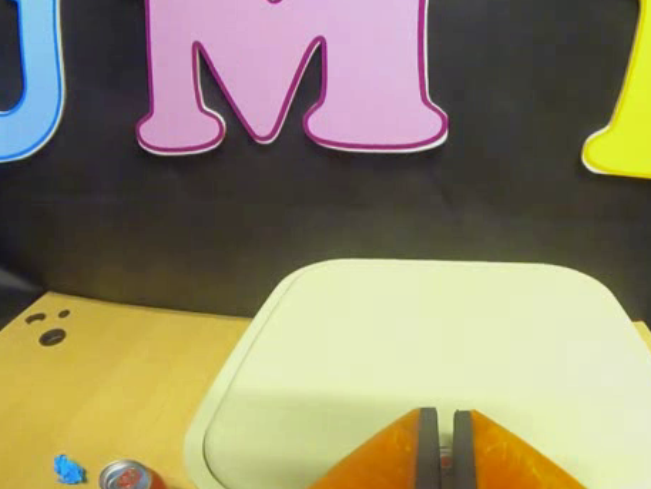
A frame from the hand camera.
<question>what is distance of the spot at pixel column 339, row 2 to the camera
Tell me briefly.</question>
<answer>Estimated at 14.7 inches.</answer>
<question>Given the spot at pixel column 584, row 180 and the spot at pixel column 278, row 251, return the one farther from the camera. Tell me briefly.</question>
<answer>Looks like the spot at pixel column 278, row 251.</answer>
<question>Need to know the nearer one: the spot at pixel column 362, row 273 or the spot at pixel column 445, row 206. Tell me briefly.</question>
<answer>Going with the spot at pixel column 362, row 273.</answer>
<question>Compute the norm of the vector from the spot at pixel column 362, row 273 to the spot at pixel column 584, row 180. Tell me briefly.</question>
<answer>Somewhere around 11.9 inches.</answer>
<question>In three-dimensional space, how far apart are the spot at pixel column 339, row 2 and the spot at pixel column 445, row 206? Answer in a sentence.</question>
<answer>They're about 10.5 inches apart.</answer>
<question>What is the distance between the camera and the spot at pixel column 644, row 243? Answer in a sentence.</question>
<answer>Its depth is about 17.7 inches.</answer>
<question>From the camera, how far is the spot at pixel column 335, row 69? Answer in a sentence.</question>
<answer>The depth is 16.3 inches.</answer>
